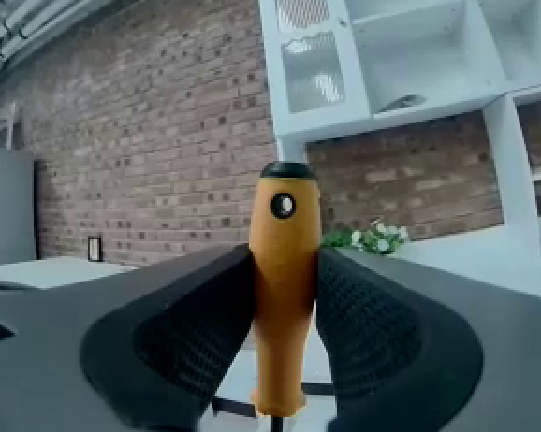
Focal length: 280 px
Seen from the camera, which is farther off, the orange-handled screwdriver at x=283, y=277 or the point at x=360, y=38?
The point at x=360, y=38.
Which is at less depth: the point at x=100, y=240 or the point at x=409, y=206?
The point at x=409, y=206.
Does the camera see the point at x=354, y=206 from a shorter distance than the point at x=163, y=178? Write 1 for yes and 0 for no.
1
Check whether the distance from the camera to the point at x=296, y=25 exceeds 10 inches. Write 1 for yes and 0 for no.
1
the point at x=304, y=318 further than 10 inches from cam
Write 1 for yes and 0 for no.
0
